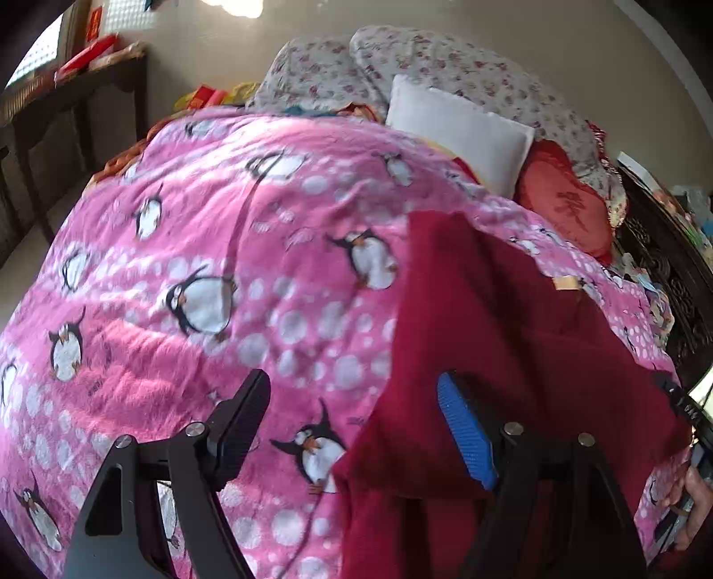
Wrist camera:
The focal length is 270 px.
Input: Between the spot at pixel (x=161, y=398) and the spot at pixel (x=329, y=73), what's closest to the camera? Use a full sentence.
Output: The nearer to the camera, of the spot at pixel (x=161, y=398) and the spot at pixel (x=329, y=73), is the spot at pixel (x=161, y=398).
Input: Depth of the spot at pixel (x=168, y=388) from the viewer? Measure in cm. Tell me briefly.
Output: The spot at pixel (x=168, y=388) sits 12.9 cm from the camera.
Input: Depth of the spot at pixel (x=307, y=450) from the viewer? Measure in cm. Use a full sentence.
Output: From where the picture was taken, the spot at pixel (x=307, y=450) is about 14.3 cm away.
Input: distance camera the spot at pixel (x=372, y=396)
Measure in cm. Use a full sentence.
Output: The camera depth at the spot at pixel (x=372, y=396) is 16.7 cm.
Input: distance camera the spot at pixel (x=512, y=272)
Measure in cm. Use a full sentence.
Output: The z-distance from the camera to the spot at pixel (x=512, y=272) is 19.1 cm.
Input: Distance of the spot at pixel (x=313, y=197) from the lens? Measure in cm. Use a full sentence.
Output: The estimated depth of the spot at pixel (x=313, y=197) from the camera is 19.3 cm.
Input: What's the 3D distance the spot at pixel (x=372, y=396) to the spot at pixel (x=307, y=450)? Measure in cm. Use a full sentence.
Output: The spot at pixel (x=307, y=450) lies at a distance from the spot at pixel (x=372, y=396) of about 5.4 cm.
